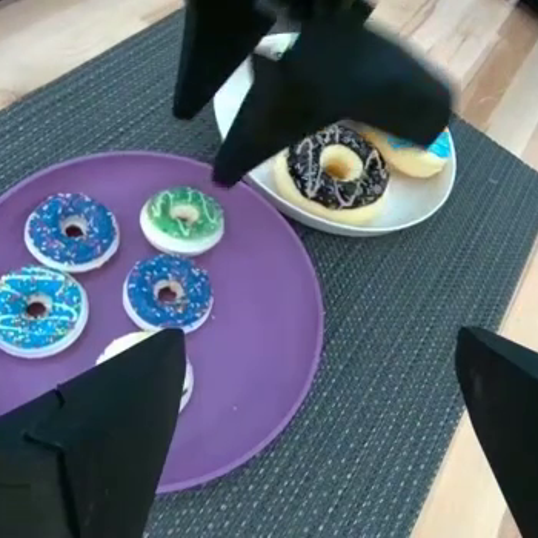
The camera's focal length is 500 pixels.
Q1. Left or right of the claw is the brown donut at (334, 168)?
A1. right

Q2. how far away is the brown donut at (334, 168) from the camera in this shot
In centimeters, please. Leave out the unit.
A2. 34.4

